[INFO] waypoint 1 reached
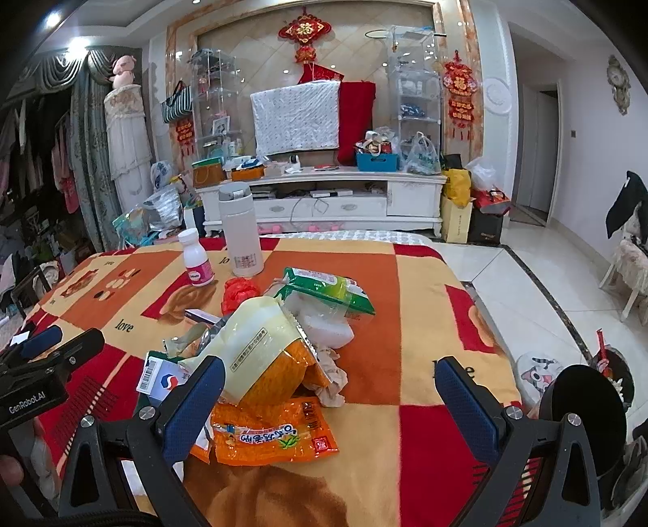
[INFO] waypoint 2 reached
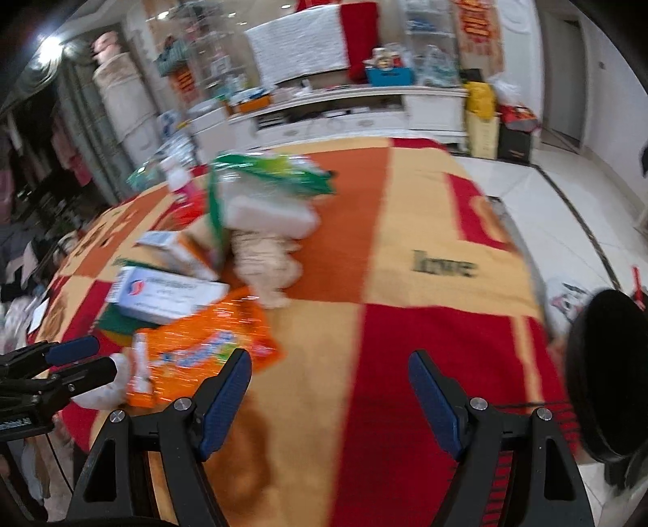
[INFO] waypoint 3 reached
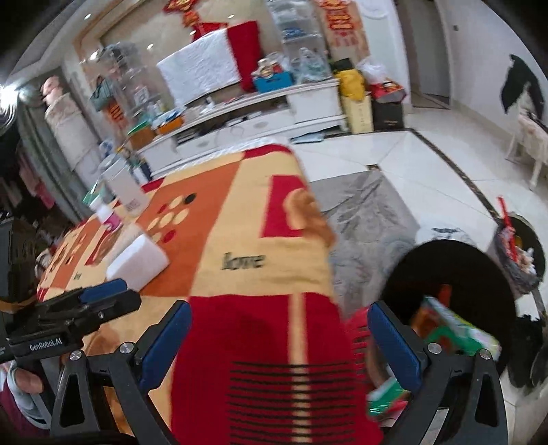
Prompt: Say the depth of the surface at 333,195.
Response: 1.053 meters, roughly.

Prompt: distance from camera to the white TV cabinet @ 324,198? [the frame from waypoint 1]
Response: Its depth is about 1.733 meters.

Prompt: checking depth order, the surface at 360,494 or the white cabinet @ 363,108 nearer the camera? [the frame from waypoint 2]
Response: That would be the surface at 360,494.

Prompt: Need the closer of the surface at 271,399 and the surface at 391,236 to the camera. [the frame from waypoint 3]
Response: The surface at 271,399 is in front.

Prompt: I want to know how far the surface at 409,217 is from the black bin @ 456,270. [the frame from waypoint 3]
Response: About 0.717 meters apart.

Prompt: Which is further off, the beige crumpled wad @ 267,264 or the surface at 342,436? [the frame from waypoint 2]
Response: The beige crumpled wad @ 267,264 is farther.

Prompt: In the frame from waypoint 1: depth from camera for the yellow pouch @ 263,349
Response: About 0.174 meters from the camera.

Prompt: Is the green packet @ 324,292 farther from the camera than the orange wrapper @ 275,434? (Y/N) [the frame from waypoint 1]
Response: Y

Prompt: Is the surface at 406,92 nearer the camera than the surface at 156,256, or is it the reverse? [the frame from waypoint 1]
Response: The surface at 156,256 is nearer the lens.

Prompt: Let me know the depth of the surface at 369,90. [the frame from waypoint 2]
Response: Maybe 1.214 meters.

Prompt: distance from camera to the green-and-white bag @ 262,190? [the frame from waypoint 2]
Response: Roughly 0.195 meters from the viewpoint.

